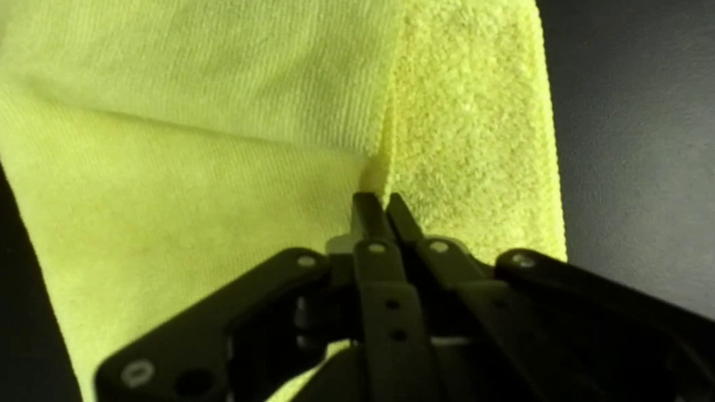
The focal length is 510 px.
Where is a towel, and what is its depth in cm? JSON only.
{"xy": [262, 60], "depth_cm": 15.4}
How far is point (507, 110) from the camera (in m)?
0.156
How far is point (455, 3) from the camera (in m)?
0.152
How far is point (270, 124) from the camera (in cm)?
15.7
